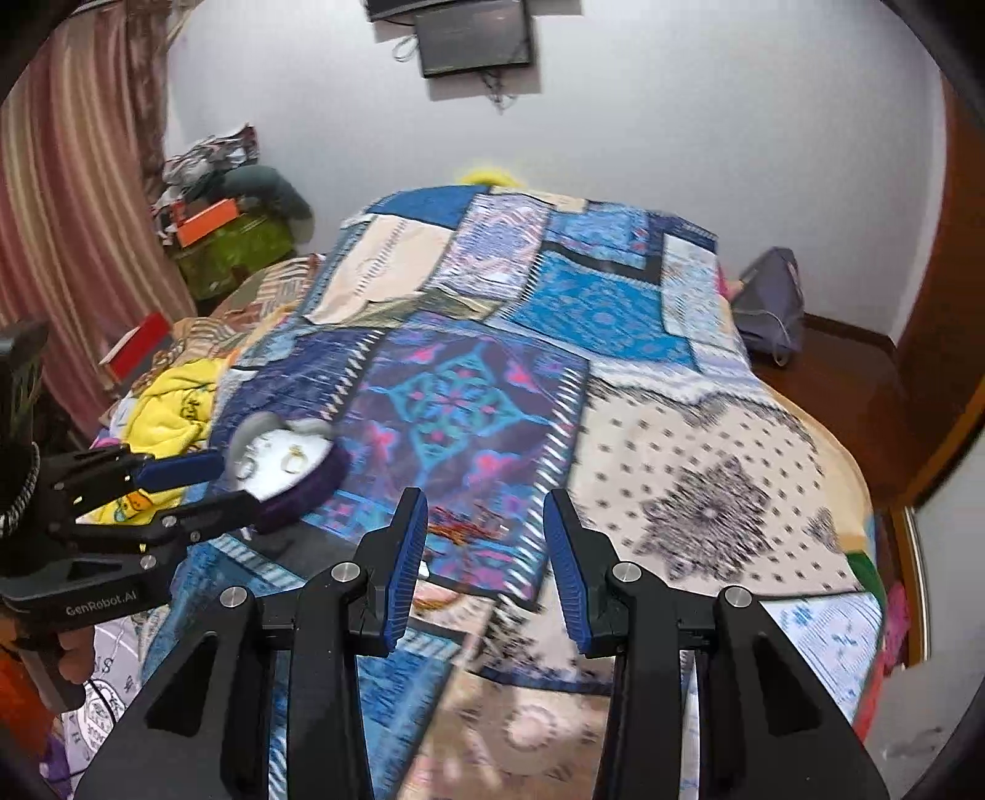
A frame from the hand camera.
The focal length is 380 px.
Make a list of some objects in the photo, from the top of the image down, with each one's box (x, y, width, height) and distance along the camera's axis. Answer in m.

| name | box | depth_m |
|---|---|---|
| patchwork bedspread | [140, 186, 742, 614] | 0.352 |
| orange box | [177, 199, 62, 48] | 1.140 |
| gray bag | [732, 247, 73, 119] | 1.020 |
| yellow cloth | [95, 359, 128, 165] | 0.461 |

